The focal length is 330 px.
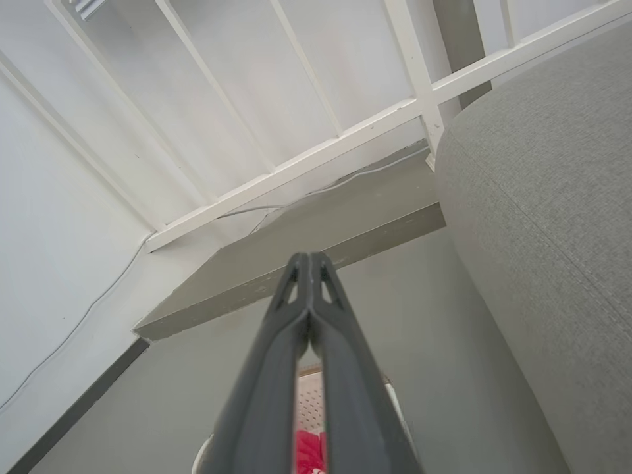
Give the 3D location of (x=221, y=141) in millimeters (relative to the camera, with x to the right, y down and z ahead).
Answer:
(-299, -304, 1010)

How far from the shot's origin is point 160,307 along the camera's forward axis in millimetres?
990

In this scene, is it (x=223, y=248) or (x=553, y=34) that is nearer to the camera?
(x=553, y=34)

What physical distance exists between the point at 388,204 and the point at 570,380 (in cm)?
60.9

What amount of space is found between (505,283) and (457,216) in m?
0.128

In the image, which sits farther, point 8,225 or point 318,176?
point 318,176

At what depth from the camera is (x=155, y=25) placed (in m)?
0.820

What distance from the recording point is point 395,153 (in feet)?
3.203

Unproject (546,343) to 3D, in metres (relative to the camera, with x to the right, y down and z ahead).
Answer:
(0.172, 0.079, 0.246)

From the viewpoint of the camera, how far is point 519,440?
1.351ft

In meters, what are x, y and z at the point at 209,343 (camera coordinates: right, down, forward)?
(-0.288, 0.290, 0.863)

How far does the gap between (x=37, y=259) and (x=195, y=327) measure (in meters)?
0.447

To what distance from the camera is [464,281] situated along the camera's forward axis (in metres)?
0.622

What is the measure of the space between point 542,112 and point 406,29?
0.446m

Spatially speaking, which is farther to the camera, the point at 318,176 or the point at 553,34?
the point at 318,176

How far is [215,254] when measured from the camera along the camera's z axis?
1.086 metres

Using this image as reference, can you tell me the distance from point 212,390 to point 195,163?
2.189 feet

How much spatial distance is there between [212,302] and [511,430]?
726 mm

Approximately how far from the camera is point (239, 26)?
2.772 ft

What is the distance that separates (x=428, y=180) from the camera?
800 millimetres

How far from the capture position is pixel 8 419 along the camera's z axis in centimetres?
78.8
